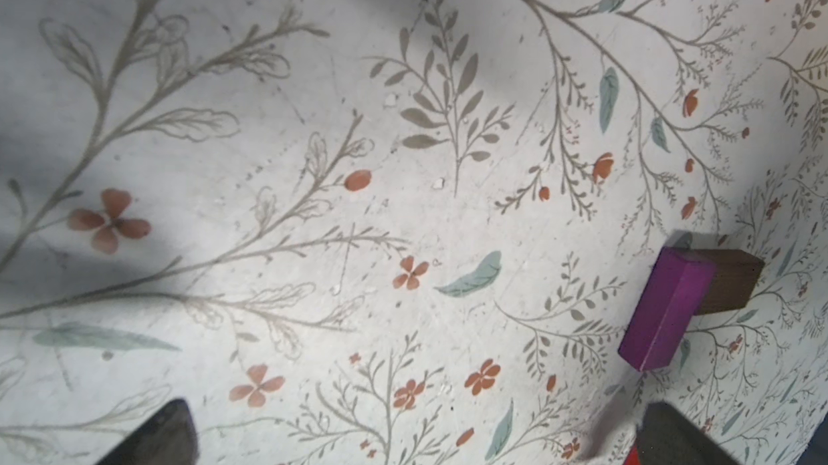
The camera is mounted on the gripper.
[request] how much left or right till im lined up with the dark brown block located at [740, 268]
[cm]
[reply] 17.1 to the right
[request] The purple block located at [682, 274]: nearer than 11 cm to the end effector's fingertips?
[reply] Nope.
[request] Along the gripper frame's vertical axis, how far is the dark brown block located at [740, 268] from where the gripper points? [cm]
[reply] 6.5 down
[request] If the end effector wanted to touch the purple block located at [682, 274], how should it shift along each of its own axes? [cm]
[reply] 12.4 to the right, 4.9 down, 10.6 forward
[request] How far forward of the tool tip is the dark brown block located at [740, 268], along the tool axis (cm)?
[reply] 13.0
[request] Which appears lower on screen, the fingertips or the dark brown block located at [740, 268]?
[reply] The fingertips.
